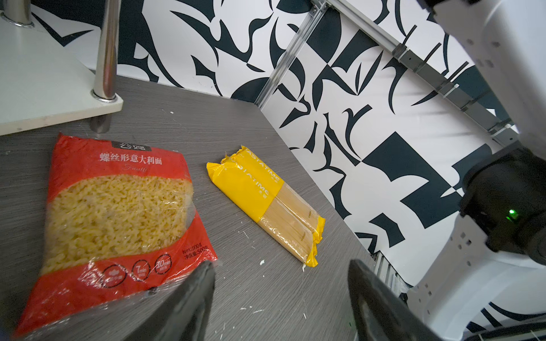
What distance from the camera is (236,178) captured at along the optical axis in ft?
1.385

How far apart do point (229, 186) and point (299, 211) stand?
0.198 m

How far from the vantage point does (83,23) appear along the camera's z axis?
1.248ft

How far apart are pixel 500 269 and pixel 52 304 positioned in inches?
18.39

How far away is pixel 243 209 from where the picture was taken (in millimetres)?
407

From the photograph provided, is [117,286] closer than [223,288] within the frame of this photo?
Yes

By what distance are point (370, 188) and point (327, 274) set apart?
344 mm

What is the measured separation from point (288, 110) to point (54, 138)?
0.694m

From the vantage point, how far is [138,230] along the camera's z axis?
0.244 meters

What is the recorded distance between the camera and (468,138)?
0.507 metres

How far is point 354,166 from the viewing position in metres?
0.695

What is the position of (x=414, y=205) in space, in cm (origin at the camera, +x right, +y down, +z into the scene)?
(42.7, 12.1, 59.8)

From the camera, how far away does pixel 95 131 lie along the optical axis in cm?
32.3

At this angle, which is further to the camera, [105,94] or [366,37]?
[366,37]

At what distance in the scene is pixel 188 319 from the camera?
0.072 metres

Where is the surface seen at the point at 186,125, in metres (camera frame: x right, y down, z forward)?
(-0.229, -0.090, 0.476)

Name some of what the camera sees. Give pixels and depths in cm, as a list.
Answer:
- red fusilli bag (115, 218): 23.3 cm

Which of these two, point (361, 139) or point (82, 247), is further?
point (361, 139)
